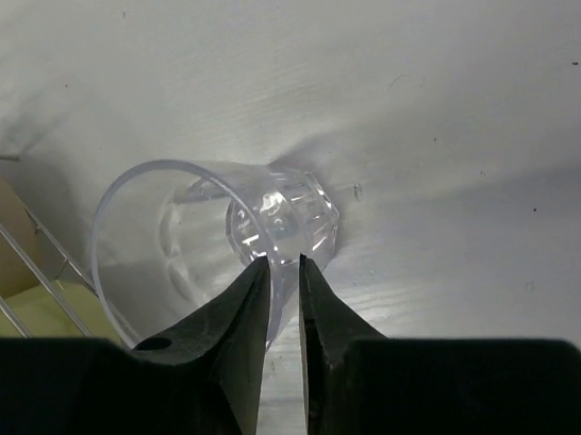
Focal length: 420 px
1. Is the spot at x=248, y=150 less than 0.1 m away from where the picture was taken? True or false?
False
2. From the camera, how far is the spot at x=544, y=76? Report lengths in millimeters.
Approx. 165 mm
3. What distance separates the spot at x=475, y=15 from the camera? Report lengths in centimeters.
Approx. 17.1 cm
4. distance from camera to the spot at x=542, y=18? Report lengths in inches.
Approx. 6.4 in
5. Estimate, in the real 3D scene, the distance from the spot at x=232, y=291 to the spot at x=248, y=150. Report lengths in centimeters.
Approx. 13.1 cm
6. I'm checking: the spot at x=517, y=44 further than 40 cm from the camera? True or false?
False
